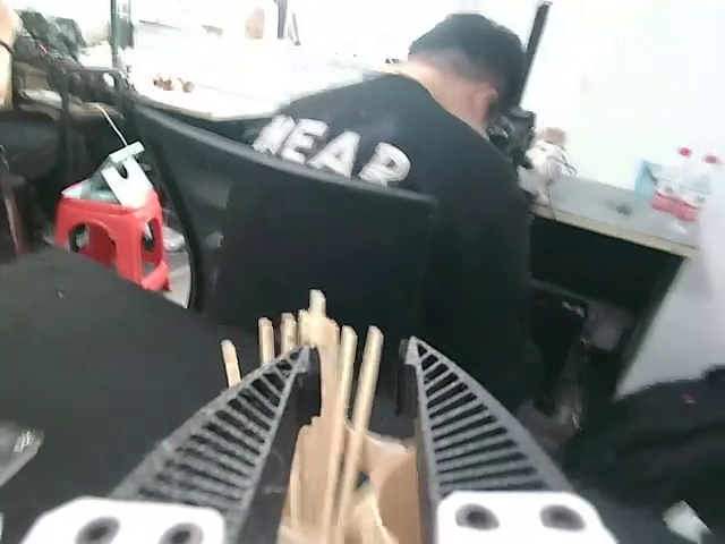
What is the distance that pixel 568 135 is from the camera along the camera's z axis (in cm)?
187.5

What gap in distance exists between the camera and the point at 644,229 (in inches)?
57.81

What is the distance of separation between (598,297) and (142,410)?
1625mm

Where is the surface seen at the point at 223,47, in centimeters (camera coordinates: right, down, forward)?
(-66.7, -109.9, 260.4)

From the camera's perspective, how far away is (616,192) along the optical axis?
5.768 ft

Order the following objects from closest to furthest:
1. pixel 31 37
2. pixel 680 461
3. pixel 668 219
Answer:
pixel 680 461
pixel 668 219
pixel 31 37

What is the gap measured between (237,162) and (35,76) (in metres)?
1.81

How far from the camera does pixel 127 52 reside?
2.41 meters

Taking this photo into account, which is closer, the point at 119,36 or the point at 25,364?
the point at 25,364

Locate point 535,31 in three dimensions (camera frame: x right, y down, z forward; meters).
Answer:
(0.545, -0.711, 1.572)

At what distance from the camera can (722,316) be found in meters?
1.53

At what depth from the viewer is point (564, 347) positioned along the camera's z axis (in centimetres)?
175.4

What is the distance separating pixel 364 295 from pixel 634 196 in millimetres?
1434

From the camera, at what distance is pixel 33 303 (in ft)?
2.05

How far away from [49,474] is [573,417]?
1.61m

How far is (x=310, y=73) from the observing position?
7.694 ft

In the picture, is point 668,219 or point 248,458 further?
point 668,219

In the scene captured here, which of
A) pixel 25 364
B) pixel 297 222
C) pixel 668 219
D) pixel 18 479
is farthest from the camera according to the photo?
pixel 668 219

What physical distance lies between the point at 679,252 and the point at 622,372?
1.697 feet

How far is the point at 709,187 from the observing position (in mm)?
1565

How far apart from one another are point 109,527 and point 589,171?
2038 mm

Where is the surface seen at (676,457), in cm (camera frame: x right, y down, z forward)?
(78.0, 46.8, 125.2)

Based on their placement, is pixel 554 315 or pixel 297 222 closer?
pixel 297 222
